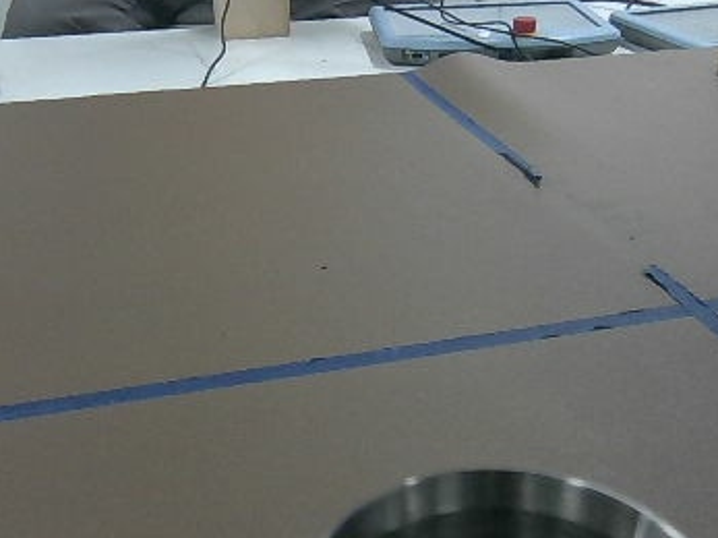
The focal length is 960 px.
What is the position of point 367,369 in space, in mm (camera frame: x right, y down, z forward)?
(3, 39, 370)

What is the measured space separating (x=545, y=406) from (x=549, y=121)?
0.337 metres

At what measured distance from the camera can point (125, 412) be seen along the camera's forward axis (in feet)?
1.135

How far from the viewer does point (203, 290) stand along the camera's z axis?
42.9cm

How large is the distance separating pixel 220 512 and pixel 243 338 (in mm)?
105

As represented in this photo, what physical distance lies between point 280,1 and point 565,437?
1074 mm

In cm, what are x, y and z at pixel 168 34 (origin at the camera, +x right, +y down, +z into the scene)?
(-26.5, -32.8, 134.7)

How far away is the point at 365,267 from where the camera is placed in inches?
17.69

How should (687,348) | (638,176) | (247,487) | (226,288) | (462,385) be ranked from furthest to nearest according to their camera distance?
(638,176) > (226,288) > (687,348) > (462,385) > (247,487)

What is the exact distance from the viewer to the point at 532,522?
0.126m

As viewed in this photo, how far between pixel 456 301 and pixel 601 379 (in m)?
0.080

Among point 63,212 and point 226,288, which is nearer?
point 226,288

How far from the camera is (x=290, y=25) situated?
137.8cm

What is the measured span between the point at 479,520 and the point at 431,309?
28.9 cm

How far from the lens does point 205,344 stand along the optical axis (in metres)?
0.389

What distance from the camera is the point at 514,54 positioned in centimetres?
116.5

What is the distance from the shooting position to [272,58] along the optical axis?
1.214 meters

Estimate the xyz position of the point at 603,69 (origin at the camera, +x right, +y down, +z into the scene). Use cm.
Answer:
(19.3, -15.8, 76.0)

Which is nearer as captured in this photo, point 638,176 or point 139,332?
point 139,332

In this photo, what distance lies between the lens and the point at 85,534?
28.9 centimetres

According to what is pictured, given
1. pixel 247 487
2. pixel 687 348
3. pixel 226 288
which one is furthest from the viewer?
pixel 226 288

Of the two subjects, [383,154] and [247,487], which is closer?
[247,487]
